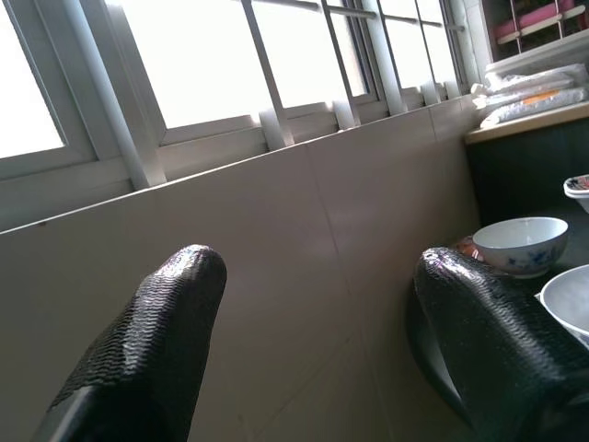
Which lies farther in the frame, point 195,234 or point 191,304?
point 195,234

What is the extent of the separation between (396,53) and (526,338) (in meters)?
0.901

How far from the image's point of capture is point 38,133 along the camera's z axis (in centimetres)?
32.4

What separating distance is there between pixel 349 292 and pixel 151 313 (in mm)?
411

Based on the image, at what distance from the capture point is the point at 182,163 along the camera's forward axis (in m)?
0.400

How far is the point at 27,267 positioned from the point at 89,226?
42 mm

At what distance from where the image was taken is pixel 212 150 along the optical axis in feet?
1.416

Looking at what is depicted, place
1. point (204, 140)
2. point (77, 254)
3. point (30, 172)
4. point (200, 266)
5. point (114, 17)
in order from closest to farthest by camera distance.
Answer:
point (200, 266), point (77, 254), point (30, 172), point (114, 17), point (204, 140)

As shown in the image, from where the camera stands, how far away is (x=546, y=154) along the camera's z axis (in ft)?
2.498

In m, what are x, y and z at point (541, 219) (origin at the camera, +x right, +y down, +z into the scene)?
(0.334, -0.002, 0.508)

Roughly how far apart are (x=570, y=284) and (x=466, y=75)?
97.9 cm

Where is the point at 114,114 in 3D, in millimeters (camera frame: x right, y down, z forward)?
(-162, -95, 336)

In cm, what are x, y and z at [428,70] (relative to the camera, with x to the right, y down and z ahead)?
(31.7, -36.2, 89.9)

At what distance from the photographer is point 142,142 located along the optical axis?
34.1 centimetres

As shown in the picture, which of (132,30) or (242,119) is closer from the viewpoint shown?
(132,30)

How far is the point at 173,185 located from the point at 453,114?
0.703 m

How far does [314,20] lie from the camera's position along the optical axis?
23.68 inches

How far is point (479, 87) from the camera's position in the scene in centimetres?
88.4

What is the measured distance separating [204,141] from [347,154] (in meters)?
0.181

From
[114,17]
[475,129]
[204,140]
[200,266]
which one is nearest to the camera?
[200,266]

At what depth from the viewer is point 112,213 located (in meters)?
0.261

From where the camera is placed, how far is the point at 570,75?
0.776 meters

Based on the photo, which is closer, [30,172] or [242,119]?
[30,172]
